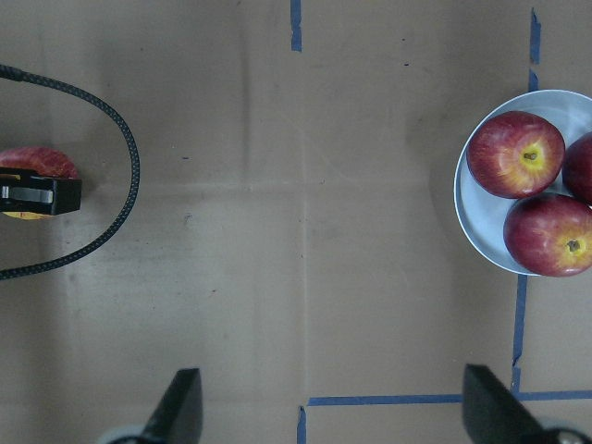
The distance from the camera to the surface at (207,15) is 412 mm.
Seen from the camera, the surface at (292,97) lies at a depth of 423 mm.
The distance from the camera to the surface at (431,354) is 461 mm.
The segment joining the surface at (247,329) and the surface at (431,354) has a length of 200 mm.
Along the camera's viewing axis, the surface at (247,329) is 456 mm out.
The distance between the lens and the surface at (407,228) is 442 mm.
